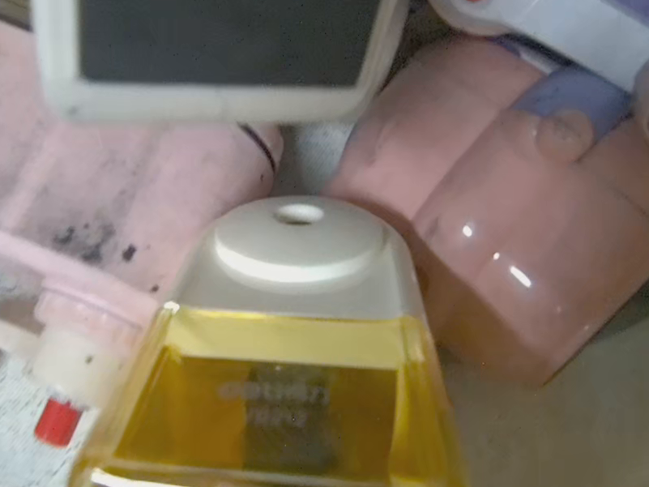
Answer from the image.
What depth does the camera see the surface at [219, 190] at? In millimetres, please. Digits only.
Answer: 116
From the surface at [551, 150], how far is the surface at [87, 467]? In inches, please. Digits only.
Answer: 4.4
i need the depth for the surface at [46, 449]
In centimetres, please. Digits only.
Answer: 14.5
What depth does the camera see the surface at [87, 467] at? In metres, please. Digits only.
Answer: 0.064
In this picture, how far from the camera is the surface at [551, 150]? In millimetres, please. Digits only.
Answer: 130
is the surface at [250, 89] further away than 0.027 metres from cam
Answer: Yes.
